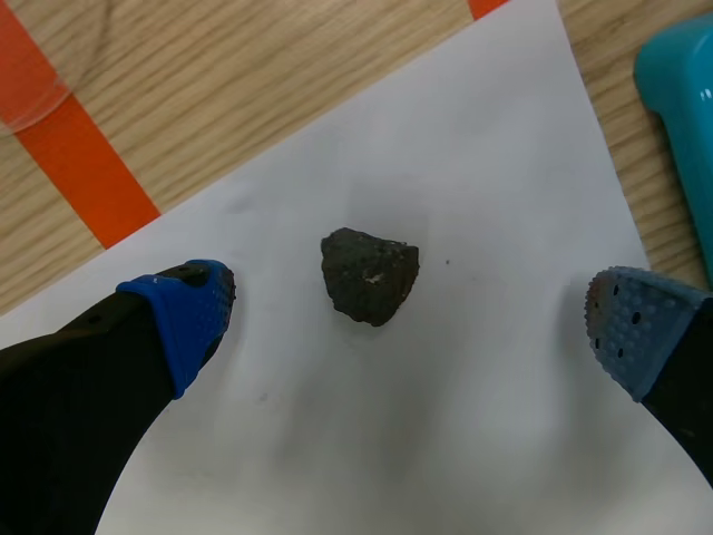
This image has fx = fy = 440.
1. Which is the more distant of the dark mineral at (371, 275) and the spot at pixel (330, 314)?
That would be the spot at pixel (330, 314).
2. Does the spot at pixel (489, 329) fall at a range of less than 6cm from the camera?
No
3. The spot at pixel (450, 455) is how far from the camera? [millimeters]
The spot at pixel (450, 455) sits about 150mm away.
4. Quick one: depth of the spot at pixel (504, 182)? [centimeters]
Looks like 11.9cm.
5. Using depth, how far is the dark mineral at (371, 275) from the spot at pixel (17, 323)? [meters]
About 0.108m.
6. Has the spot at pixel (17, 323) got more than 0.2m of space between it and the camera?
No
